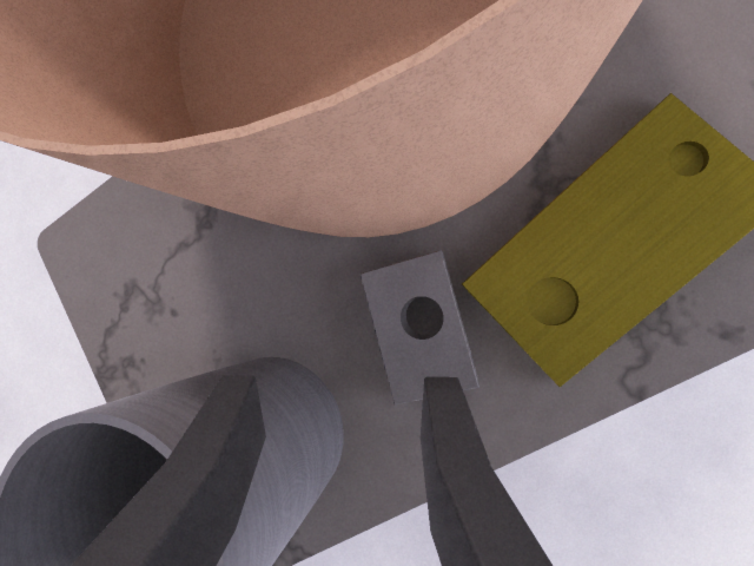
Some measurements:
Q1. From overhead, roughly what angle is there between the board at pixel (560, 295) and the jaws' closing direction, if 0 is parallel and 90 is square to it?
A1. roughly 43 degrees

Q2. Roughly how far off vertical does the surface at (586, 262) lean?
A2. roughly 90 degrees

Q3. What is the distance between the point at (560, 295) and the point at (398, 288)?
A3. roughly 7.2 centimetres

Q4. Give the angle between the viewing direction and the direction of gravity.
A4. roughly 13 degrees

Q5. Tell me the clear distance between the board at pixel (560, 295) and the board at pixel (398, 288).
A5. roughly 0.4 centimetres

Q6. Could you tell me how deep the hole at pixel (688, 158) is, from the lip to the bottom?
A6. roughly 0.4 centimetres

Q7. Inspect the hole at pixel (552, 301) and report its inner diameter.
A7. roughly 2.1 centimetres

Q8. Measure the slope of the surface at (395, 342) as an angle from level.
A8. roughly 0 degrees

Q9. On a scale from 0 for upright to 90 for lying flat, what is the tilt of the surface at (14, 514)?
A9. roughly 0 degrees

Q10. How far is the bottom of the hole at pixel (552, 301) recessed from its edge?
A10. roughly 0.5 centimetres

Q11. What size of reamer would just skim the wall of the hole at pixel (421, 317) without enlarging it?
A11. roughly 2.0 centimetres

